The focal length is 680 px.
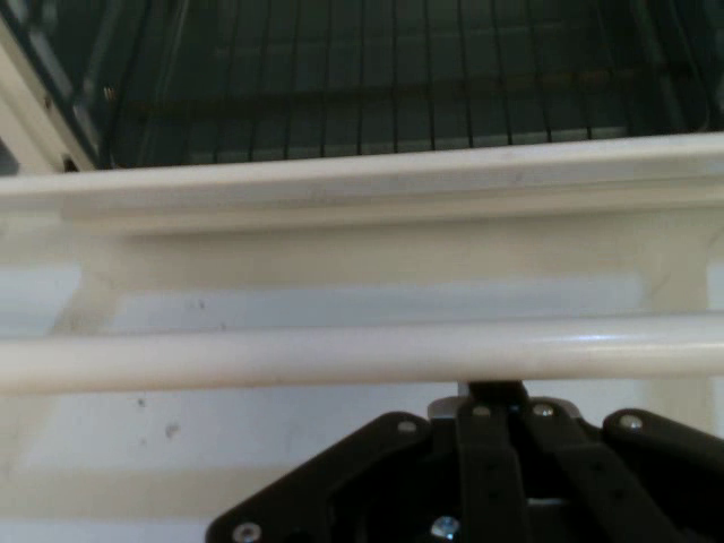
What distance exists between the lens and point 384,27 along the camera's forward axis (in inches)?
22.12

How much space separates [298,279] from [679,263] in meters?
0.23

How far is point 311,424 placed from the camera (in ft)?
1.26

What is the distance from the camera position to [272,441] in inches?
15.08

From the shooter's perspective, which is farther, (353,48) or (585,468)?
(353,48)

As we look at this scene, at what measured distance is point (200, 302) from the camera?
43.8cm

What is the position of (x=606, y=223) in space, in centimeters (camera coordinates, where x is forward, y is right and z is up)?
(43.4, 15.4, 3.0)

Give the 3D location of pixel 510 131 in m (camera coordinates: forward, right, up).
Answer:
(0.483, 0.104, 0.098)

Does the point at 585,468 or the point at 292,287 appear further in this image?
the point at 292,287

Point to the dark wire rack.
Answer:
(397,102)

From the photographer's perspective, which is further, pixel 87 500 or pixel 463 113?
pixel 463 113

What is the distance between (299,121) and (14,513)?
31.4 centimetres

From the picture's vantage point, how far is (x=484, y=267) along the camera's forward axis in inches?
16.81

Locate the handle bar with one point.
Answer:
[339,352]

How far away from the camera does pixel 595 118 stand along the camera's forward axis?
0.48 meters

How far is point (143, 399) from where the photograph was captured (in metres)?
0.41

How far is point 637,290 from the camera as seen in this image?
1.331ft

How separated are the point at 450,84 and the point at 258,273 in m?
0.21

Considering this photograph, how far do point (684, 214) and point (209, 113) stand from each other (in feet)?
1.12
